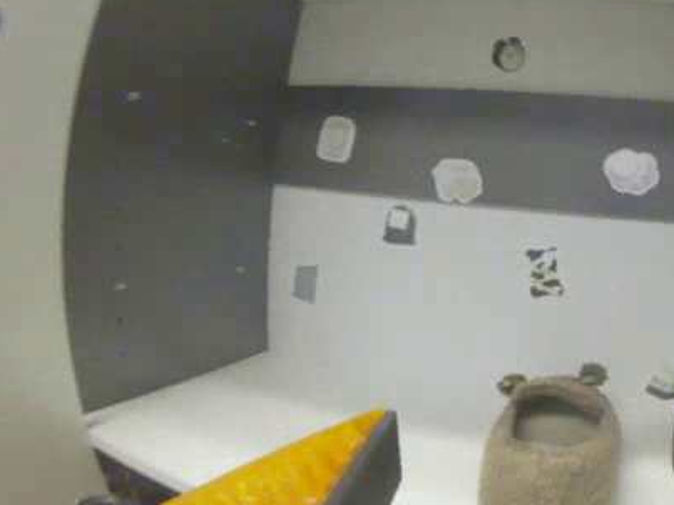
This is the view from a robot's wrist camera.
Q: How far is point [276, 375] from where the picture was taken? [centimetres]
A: Close to 55.6 centimetres.
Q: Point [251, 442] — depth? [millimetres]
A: Estimated at 400 millimetres.
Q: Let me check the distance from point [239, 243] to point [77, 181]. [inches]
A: Estimated: 8.9 inches.
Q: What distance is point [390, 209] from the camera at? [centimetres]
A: Approximately 52.8 centimetres.
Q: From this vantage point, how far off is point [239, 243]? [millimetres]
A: Estimated at 556 millimetres.
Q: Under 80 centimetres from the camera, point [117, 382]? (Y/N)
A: Y
